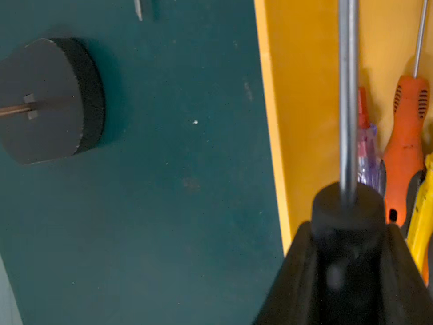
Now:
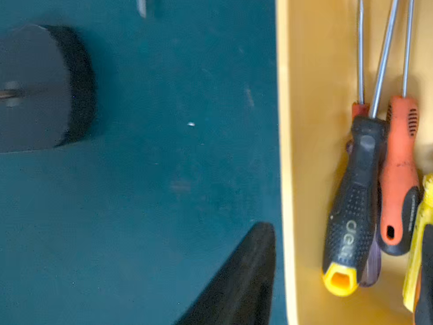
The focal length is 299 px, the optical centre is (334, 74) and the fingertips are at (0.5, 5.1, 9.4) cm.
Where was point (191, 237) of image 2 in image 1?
[206, 235]
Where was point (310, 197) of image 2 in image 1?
[307, 185]
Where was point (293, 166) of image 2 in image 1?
[284, 155]
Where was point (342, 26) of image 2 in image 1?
[331, 10]
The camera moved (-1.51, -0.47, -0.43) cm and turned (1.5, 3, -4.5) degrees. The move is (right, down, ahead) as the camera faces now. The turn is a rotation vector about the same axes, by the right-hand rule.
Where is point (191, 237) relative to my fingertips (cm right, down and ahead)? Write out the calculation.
In image 1: (206, 235)
Lens distortion: small
With the camera's turn undone = (206, 235) rotated by (-1.5, -3, 4.5) degrees = (172, 238)
Disparity in x = 172 - 191 = -19 px
Pixels from centre = 172 - 334 = -162 px
Depth = (focal length × move right - pixels from centre × move ahead) / disparity = (299 × (-1.51) - (-162) × (-0.43)) / (-19) = (-451.49 - 69.66) / (-19) = -521.15 / (-19) = 27.4 cm
Right of the camera ≈ -13.1 cm
Down from the camera ≈ 13.9 cm
Offset = (right, down, depth) - fingertips = (-13.1, 13.9, 27.4) - (0.5, 5.1, 9.4) = (-13.6, 8.8, 18.0) cm
Would closing now pinch that exact spot? no
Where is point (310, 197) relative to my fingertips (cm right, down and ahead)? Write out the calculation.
In image 1: (307, 185)
Lens distortion: small
With the camera's turn undone = (307, 185) rotated by (-1.5, -3, 4.5) degrees = (282, 192)
Disparity in x = 282 - 310 = -28 px
Pixels from centre = 282 - 334 = -52 px
Depth = (focal length × move right - pixels from centre × move ahead) / disparity = (299 × (-1.51) - (-52) × (-0.43)) / (-28) = (-451.49 - 22.36) / (-28) = -473.85 / (-28) = 16.9 cm
Right of the camera ≈ -1.4 cm
Down from the camera ≈ 6.5 cm
Offset = (right, down, depth) - fingertips = (-1.4, 6.5, 16.9) - (0.5, 5.1, 9.4) = (-1.9, 1.4, 7.5) cm
Would closing now pinch that exact spot? no
